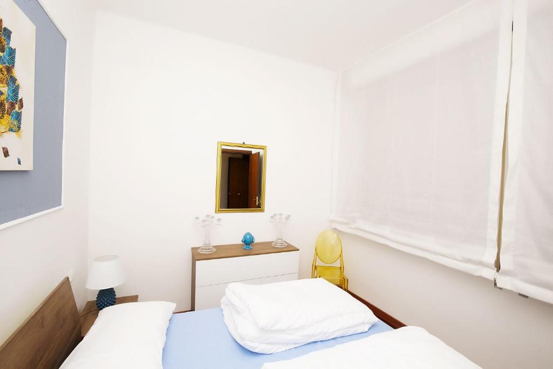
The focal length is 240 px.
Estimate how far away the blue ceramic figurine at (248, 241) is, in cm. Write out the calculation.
Opposite edges: (248, 231), (248, 249)
Actual size ≈ 19.3 cm
Size in the image = 249 - 231 = 18 px
Depth = focal length × actual size / size in the image = 240 × 19.3 / 18 = 257.3 cm
